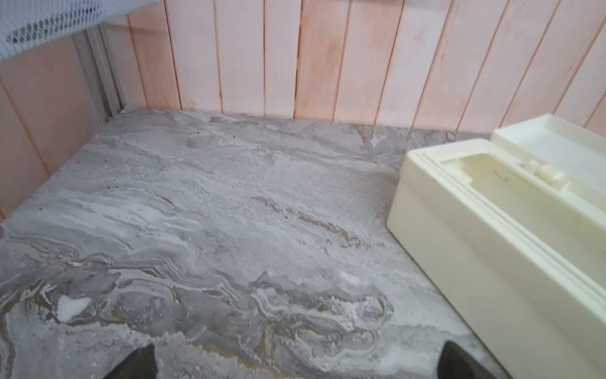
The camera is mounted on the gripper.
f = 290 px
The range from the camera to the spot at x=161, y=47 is 39.0 centimetres.
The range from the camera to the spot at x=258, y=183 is 31.1 centimetres.
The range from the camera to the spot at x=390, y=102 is 46.0 centimetres.
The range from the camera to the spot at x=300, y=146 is 37.6 centimetres.
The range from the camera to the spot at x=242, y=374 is 17.4 centimetres.
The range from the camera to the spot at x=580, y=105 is 48.6 centimetres.
